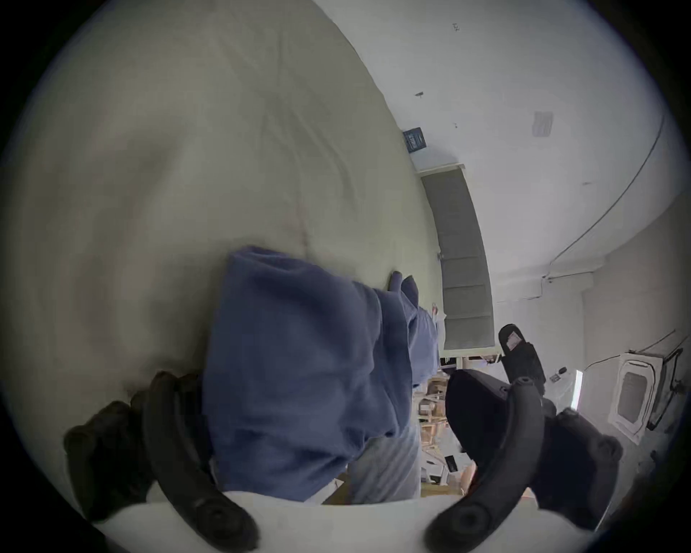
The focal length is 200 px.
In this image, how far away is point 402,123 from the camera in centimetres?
90.0

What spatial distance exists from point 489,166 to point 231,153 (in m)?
1.69

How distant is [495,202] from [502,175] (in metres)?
0.40

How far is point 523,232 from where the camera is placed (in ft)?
6.44

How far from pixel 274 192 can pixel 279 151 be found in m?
0.04

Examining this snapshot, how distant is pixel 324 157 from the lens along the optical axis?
175 millimetres

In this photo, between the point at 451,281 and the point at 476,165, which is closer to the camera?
the point at 451,281

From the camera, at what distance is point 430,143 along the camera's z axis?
1.02 meters

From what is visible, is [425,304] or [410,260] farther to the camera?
[425,304]

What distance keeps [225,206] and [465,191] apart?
1.36 m

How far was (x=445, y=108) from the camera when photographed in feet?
2.48

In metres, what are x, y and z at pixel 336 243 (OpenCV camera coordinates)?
(-0.009, -0.030, 0.181)

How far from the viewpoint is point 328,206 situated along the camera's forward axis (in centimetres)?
17.5

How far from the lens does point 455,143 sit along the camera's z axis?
0.99 metres

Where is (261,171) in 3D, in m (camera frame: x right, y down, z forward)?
(-0.052, -0.065, 0.108)

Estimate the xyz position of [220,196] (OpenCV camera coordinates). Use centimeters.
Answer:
(-6.3, -4.1, 8.5)

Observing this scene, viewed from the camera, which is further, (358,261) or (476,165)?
(476,165)

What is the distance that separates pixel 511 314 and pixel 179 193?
17.328 ft

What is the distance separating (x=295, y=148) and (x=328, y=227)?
0.07m

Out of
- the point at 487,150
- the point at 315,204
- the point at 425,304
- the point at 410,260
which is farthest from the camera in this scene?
the point at 487,150

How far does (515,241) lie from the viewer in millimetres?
2192

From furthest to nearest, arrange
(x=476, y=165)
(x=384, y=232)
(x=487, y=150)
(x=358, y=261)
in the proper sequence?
(x=476, y=165), (x=487, y=150), (x=384, y=232), (x=358, y=261)

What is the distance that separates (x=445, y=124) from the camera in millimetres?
865
